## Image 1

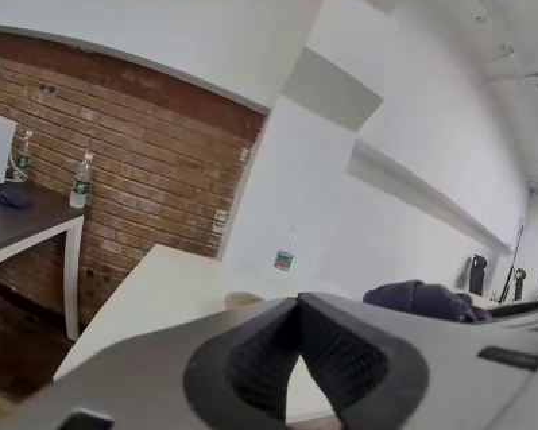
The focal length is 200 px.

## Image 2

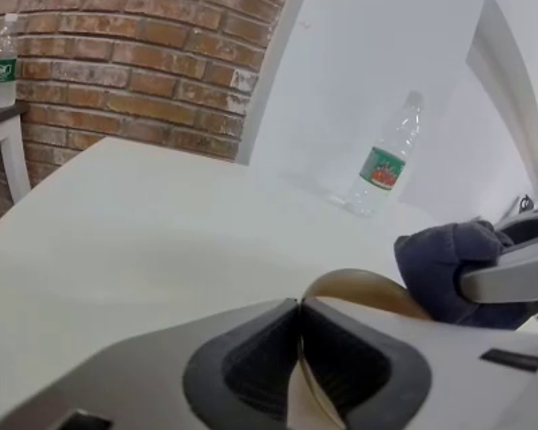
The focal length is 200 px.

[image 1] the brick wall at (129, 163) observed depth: 29.5 inches
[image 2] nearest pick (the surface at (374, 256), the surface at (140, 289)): the surface at (140, 289)
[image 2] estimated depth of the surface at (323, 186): 15.2 inches
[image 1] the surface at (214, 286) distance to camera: 25.5 inches
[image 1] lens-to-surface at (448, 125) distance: 46.9 inches
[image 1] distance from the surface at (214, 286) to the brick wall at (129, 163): 24.0 inches
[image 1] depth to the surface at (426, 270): 56.5 inches
